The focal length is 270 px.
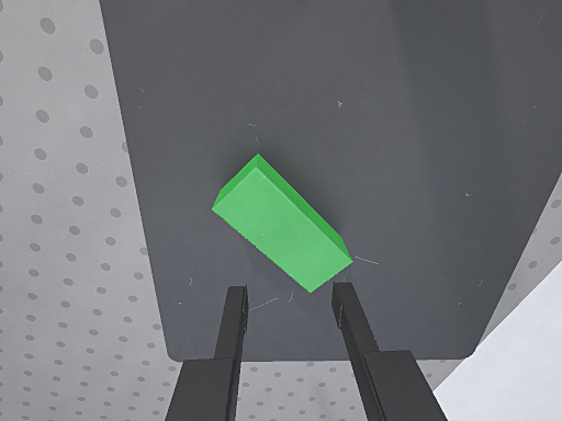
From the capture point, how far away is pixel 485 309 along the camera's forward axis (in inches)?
12.45

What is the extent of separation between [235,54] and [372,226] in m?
0.19

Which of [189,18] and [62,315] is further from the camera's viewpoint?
[62,315]

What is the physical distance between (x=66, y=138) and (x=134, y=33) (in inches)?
3.96

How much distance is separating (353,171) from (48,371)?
0.42m

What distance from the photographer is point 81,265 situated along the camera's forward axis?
0.27 meters

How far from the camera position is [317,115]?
21.9cm

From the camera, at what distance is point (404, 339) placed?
331 millimetres

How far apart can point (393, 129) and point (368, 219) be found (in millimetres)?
84

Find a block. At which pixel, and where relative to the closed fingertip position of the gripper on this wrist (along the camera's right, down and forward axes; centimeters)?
(281,225), offset (-0.5, -3.8, 4.8)

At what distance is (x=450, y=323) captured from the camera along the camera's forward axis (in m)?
0.32

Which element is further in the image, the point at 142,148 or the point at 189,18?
the point at 142,148

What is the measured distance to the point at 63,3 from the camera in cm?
18.3

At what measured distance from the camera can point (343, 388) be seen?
36.9 centimetres

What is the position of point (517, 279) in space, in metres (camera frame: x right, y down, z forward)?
(0.261, 0.076, 0.301)

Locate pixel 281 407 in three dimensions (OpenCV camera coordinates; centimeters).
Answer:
(0.1, 27.5, 38.1)

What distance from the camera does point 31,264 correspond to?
0.877 ft

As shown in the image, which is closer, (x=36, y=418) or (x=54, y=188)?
(x=54, y=188)
